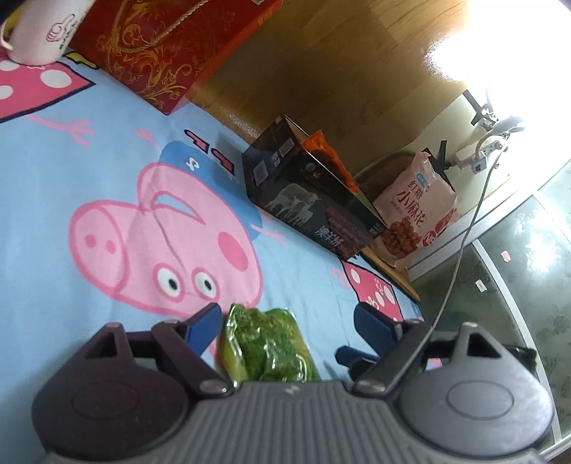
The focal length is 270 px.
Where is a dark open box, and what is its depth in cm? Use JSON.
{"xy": [307, 200], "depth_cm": 31.3}
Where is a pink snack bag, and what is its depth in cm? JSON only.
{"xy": [417, 210], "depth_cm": 53.5}
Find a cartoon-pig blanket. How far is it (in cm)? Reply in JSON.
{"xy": [107, 160], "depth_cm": 15.9}
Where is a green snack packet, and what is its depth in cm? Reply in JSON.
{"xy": [267, 346], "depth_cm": 15.2}
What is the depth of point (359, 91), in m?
0.397
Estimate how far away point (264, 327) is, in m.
0.162
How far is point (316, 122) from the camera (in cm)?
44.6
